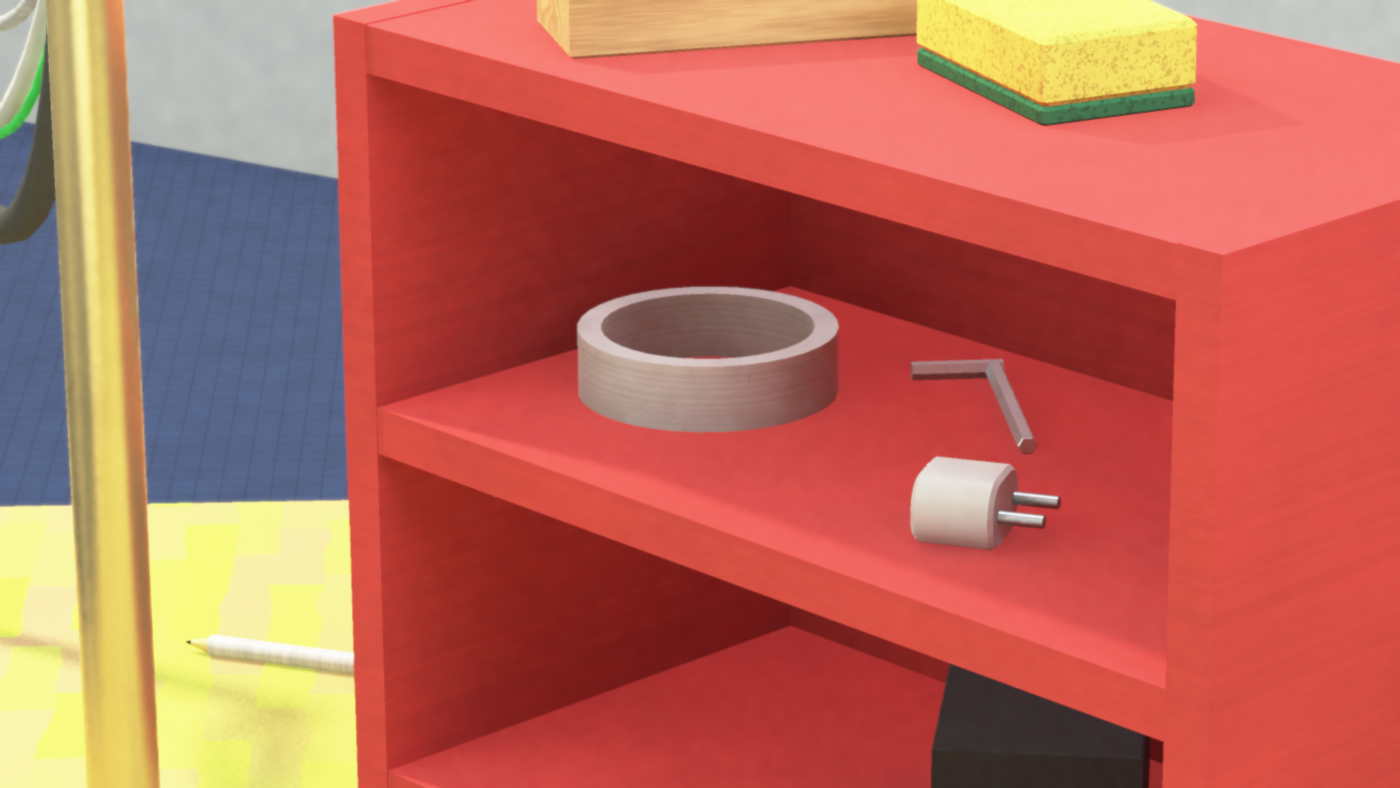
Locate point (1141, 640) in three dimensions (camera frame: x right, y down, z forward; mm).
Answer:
(135, 76, 1436)

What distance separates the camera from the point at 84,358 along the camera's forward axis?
1.501 m

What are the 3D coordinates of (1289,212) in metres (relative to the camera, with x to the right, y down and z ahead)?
(0.174, -0.054, 1.383)

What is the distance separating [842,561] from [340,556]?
491mm

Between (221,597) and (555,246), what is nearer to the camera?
(555,246)

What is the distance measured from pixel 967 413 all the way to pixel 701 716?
17.8 centimetres

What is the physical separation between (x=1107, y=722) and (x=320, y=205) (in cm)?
426.3

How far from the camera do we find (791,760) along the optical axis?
1702mm

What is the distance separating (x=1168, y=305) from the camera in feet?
5.393

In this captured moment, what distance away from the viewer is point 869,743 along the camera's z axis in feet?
5.632

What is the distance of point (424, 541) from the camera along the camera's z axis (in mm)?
1682

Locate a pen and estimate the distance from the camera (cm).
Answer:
[275,653], 183.5 cm

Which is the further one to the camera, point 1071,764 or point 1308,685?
point 1071,764

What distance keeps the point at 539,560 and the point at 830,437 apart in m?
0.156

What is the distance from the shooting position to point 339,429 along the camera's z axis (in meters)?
5.015

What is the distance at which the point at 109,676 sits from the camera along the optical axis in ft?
5.037

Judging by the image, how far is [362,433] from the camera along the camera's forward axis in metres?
1.660

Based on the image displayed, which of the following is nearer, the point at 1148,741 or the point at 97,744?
the point at 97,744
